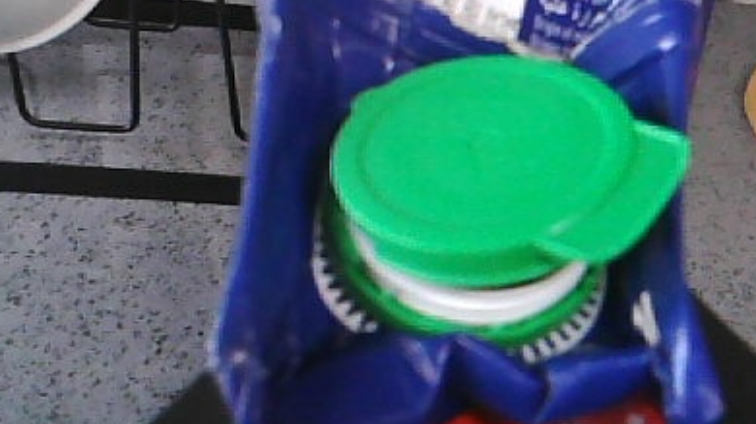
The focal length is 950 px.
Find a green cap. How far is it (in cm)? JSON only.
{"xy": [487, 169], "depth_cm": 8.7}
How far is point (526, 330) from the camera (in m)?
0.087
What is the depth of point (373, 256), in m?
0.086
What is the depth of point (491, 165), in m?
0.087
